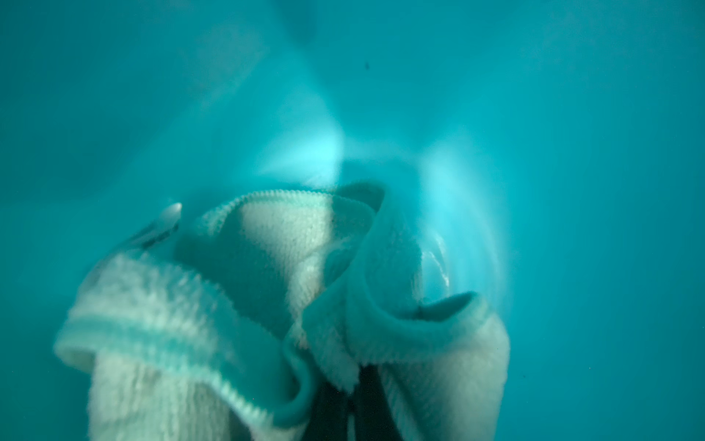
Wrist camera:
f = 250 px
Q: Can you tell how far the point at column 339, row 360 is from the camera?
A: 7.8 cm
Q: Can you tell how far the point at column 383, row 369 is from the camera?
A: 8.5 cm
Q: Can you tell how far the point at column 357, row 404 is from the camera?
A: 6.7 cm
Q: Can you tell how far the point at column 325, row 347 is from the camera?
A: 8.0 cm
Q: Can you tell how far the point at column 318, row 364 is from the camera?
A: 8.2 cm
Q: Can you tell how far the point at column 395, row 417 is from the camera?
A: 7.9 cm
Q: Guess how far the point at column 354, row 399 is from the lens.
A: 6.9 cm
